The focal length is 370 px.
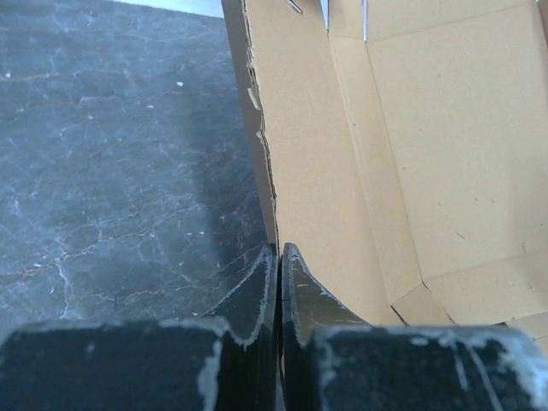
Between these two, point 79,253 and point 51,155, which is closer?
point 79,253

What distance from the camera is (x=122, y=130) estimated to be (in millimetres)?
351

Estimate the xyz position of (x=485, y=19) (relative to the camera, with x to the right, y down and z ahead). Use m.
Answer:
(0.202, -0.177, 0.342)

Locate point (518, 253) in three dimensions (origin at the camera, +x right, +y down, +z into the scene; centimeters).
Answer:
(23.6, 4.7, 34.6)

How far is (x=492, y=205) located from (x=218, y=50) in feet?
1.22

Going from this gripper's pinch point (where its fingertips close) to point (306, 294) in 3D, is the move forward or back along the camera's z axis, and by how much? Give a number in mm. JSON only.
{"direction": "back", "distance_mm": 57}

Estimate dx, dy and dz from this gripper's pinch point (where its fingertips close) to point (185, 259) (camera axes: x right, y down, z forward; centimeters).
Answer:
(-7.4, 2.5, 15.0)

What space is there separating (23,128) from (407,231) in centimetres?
34.4

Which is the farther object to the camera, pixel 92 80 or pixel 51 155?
pixel 92 80

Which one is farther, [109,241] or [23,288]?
[109,241]

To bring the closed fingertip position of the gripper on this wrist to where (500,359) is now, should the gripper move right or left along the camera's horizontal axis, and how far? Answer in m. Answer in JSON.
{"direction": "right", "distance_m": 0.016}

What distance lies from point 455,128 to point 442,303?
16.3cm

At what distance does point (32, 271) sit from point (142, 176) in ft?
0.37

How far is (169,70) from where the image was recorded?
0.42 m

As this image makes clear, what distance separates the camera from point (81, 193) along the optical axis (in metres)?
0.30

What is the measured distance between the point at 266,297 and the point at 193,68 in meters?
0.41

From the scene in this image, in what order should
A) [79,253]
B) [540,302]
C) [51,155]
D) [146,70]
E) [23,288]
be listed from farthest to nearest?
[146,70]
[540,302]
[51,155]
[79,253]
[23,288]

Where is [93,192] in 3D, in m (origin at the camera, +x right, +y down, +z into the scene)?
(-0.146, -0.011, 0.304)

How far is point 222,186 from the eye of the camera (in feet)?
1.17

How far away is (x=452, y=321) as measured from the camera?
0.32 m

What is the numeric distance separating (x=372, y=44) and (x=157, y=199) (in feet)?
0.78

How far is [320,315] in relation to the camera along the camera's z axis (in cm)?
7.8

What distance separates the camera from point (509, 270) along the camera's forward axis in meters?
0.34

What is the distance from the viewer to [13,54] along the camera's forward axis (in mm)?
356

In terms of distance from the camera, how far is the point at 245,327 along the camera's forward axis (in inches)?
2.82

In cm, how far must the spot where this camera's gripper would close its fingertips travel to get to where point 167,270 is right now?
16.7

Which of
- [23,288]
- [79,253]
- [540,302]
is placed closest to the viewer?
[23,288]
